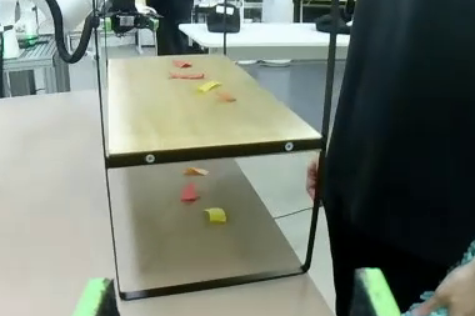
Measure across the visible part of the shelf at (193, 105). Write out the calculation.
True size ≈ 20.0 cm
Opposite edges: (104, 113), (276, 99)
Size in the image = √((276 - 104)² + (113 - 99)²) = 173 px
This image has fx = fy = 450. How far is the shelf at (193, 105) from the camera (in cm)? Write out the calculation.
Depth = focal length × true size / size in the image = 450 × 20.0 / 173 = 52.0 cm
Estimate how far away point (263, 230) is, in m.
0.56
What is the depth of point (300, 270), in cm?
48.3
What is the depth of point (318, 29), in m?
2.21
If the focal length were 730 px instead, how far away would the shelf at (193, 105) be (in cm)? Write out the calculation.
Depth = focal length × true size / size in the image = 730 × 20.0 / 173 = 84.4 cm
